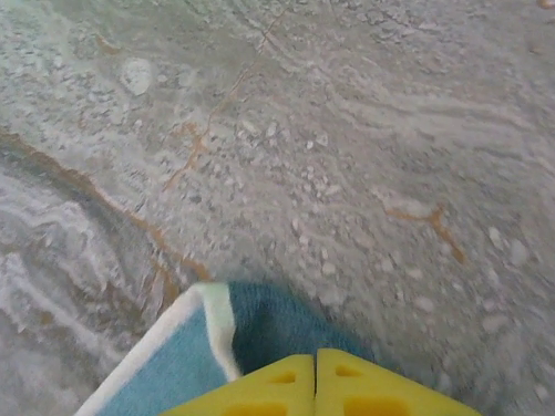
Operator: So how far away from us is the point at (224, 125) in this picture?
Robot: roughly 0.117 metres
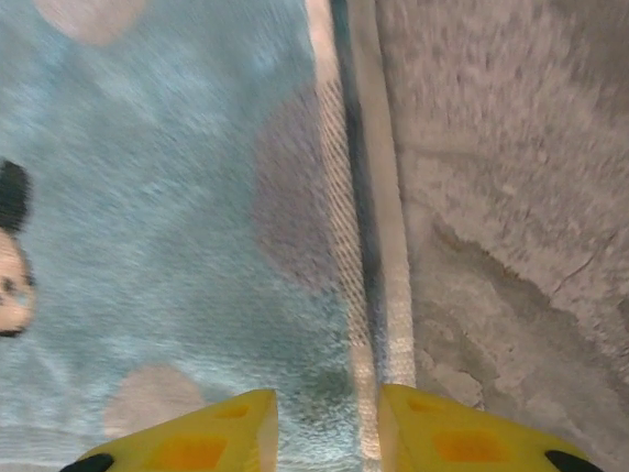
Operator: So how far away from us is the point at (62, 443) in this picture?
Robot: roughly 0.141 metres
